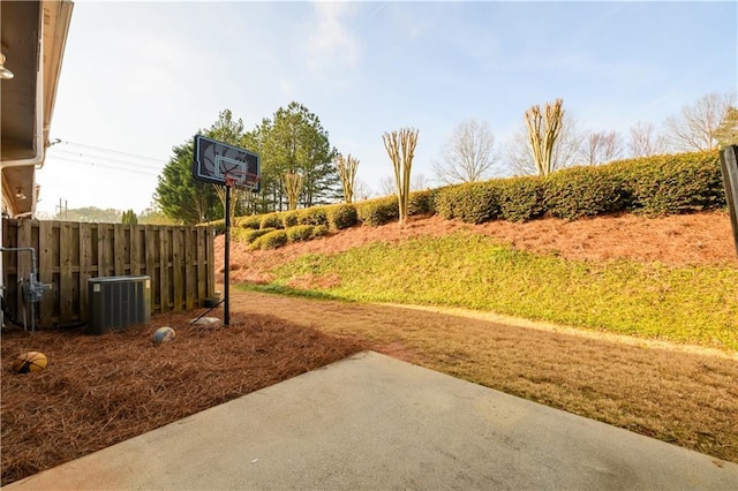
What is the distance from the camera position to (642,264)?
19.3 feet

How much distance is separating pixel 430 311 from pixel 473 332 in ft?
5.11

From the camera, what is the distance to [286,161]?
2267 centimetres

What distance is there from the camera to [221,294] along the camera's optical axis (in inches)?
279

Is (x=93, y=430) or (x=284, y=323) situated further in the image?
(x=284, y=323)

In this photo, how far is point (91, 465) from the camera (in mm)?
1509

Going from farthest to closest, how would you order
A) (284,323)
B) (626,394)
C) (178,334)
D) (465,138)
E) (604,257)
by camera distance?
(465,138) > (604,257) > (284,323) > (178,334) > (626,394)

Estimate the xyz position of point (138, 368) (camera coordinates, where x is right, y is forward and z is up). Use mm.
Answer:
(-2091, 2648, -1116)

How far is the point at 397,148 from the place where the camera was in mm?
10836

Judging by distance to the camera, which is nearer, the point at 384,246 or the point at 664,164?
the point at 664,164

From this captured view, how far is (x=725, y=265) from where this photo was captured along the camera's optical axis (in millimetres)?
5207

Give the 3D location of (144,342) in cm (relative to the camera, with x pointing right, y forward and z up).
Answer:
(-260, 338, -113)

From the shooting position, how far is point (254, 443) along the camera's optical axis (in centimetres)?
170

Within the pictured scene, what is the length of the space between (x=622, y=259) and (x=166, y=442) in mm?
7994

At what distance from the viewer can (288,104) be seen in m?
22.3

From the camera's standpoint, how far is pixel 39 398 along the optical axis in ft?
7.04

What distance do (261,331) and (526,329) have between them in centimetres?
403

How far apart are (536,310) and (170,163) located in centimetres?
2706

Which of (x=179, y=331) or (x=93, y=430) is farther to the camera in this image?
(x=179, y=331)

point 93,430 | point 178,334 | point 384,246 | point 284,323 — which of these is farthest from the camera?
point 384,246

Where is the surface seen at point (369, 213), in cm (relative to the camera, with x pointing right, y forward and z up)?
(2, 1188, 129)

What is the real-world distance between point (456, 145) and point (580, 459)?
2185cm

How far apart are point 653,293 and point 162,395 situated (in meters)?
7.24
